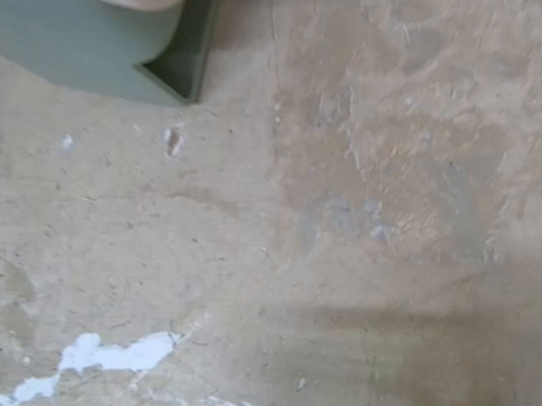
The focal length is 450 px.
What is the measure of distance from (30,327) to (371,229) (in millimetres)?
118

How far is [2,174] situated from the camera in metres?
0.18

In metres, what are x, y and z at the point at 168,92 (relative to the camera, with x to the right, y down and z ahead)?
(-0.027, -0.029, 0.148)

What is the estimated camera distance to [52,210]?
0.571ft

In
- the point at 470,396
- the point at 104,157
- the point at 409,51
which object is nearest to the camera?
the point at 470,396

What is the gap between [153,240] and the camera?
6.26 inches

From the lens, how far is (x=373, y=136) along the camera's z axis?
0.455 ft

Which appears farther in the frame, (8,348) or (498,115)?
(8,348)

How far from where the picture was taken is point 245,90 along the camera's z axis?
0.515 feet

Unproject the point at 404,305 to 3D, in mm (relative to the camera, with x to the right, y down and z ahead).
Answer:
(40, 29, 126)

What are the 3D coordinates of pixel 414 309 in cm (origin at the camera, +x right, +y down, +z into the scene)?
(4.3, 2.9, 12.5)

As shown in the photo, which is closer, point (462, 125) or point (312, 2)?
point (462, 125)

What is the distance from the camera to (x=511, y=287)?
0.12 meters

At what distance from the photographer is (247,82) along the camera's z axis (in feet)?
0.52

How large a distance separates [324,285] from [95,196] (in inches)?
3.27

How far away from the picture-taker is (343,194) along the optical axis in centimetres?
13.9

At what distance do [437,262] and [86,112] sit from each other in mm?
127

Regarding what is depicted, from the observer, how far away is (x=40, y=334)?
6.59 inches

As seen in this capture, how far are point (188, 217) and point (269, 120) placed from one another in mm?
39

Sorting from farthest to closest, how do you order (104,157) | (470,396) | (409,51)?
(104,157)
(409,51)
(470,396)
